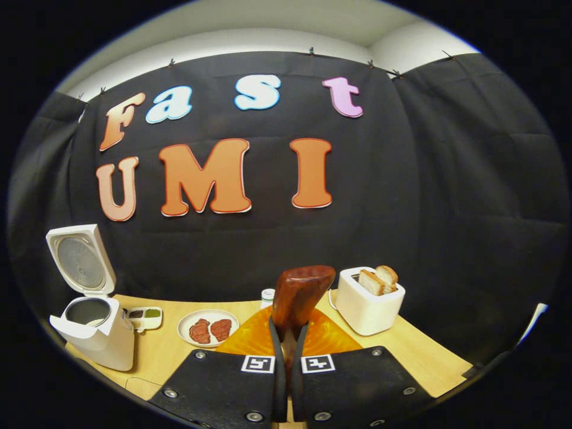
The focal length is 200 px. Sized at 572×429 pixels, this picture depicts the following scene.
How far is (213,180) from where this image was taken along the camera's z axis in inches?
24.76

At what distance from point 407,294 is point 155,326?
3.675 ft

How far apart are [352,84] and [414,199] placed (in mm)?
717

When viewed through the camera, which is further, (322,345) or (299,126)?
(299,126)

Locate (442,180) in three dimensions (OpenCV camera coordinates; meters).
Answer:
(0.688, -0.178, 0.612)

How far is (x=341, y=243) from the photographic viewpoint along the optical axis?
738mm

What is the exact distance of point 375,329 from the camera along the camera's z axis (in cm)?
35.9

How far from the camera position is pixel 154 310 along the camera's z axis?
1.573 feet

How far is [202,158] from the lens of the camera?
0.613 metres

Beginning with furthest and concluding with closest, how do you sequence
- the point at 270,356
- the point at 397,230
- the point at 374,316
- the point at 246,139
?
the point at 397,230
the point at 246,139
the point at 374,316
the point at 270,356

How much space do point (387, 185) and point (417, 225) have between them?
0.306 metres

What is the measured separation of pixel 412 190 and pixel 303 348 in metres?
0.954

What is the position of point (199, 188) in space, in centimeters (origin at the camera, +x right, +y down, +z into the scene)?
(-30.6, -10.6, 62.2)

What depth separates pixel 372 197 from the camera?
2.433 feet

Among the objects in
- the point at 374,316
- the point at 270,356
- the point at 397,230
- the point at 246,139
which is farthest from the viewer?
the point at 397,230

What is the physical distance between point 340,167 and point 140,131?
2.822 feet

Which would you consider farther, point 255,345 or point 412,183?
point 412,183

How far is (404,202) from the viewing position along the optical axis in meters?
0.772

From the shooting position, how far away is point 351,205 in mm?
729

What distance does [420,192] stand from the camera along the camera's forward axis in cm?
74.8

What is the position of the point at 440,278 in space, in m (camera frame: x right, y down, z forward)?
(0.692, 0.319, 0.593)

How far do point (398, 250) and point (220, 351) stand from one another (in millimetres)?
933
